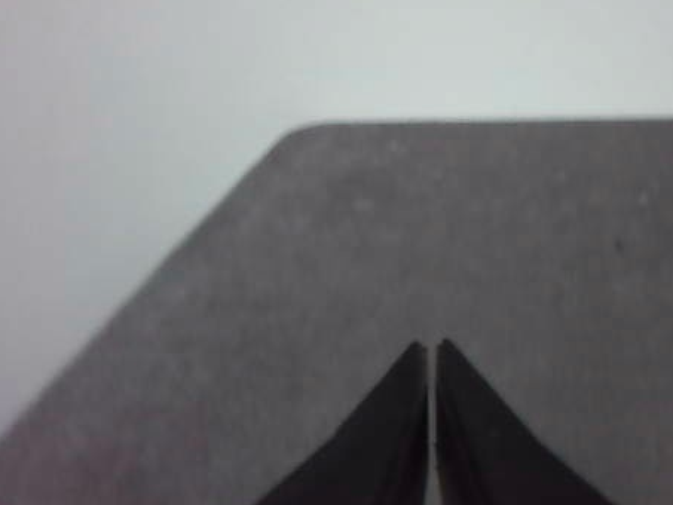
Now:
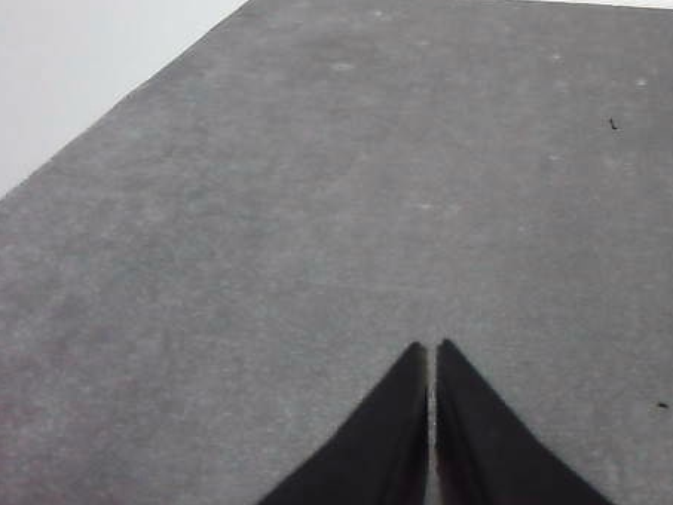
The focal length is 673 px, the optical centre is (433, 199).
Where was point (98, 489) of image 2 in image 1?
out of view
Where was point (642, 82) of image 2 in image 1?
[645, 199]
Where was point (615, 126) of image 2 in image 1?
[622, 248]
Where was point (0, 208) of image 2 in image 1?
[64, 377]
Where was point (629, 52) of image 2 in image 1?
[631, 168]
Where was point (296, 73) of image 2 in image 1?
[322, 215]
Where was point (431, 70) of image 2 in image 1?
[446, 202]
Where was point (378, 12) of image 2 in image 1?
[394, 145]
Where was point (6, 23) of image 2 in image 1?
[56, 177]
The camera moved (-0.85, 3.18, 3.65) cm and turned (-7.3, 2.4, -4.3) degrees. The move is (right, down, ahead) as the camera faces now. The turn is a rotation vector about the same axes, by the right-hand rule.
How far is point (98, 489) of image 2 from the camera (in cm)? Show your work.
Match in image 1: out of view, so can't triangulate
Depth by eye ≈ 22.4 cm
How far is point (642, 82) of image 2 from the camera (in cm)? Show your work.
Match in image 1: (645, 199)
Lens distortion: small
Without the rotation = (645, 199) rotated by (7.3, -2.4, 4.3) degrees = (618, 128)
Disparity in y = 128 - 82 = 46 px
Pixels from centre = 128 - 199 = -71 px
Depth = (focal length * move down - pixels from centre * move ahead) / disparity = (673 * 3.18 - (-71) * 3.65) / 46 = (2140.14 - (-259.15)) / 46 = 2399.29 / 46 = 52.2 cm
